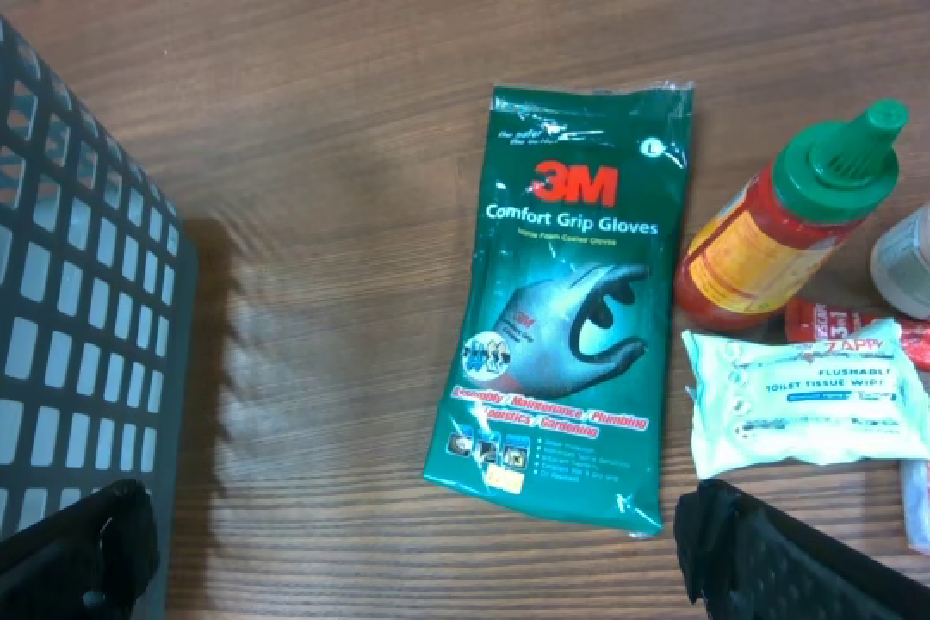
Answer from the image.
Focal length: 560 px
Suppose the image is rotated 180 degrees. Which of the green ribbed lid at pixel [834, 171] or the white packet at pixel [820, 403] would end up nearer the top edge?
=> the white packet
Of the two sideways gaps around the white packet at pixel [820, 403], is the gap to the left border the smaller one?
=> no
